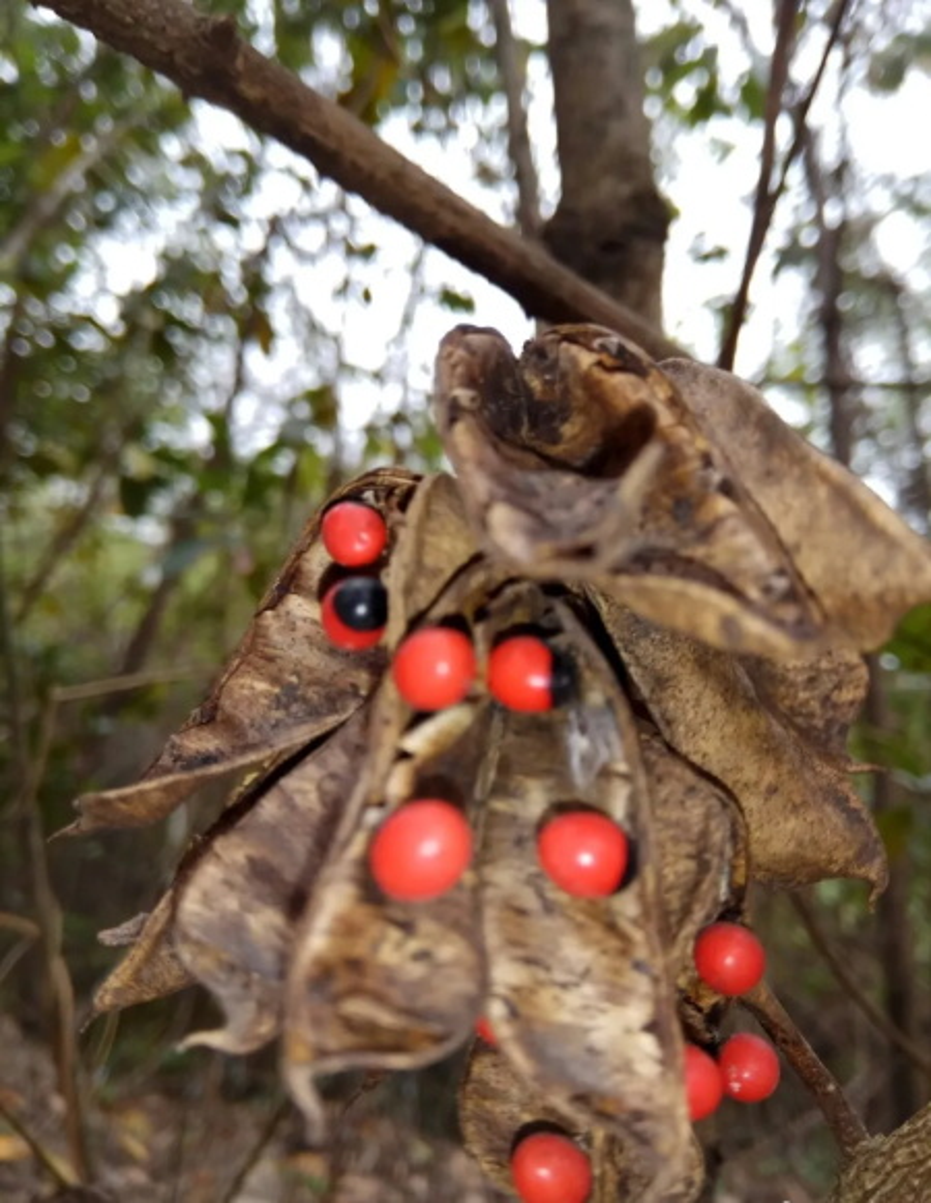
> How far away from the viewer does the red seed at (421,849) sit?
Looking through the camera, the red seed at (421,849) is about 90 mm away.
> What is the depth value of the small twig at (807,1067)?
The small twig at (807,1067) sits 113 mm from the camera.
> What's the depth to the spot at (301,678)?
From the viewpoint of this photo, the spot at (301,678) is 110 mm away.
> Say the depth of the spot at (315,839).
Along the camera's viewing axis, the spot at (315,839) is 101 mm out.
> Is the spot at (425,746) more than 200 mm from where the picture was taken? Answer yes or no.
no
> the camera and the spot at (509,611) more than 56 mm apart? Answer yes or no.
yes
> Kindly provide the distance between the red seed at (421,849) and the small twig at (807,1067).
From the red seed at (421,849) to the small twig at (807,1067) it is 39 mm.
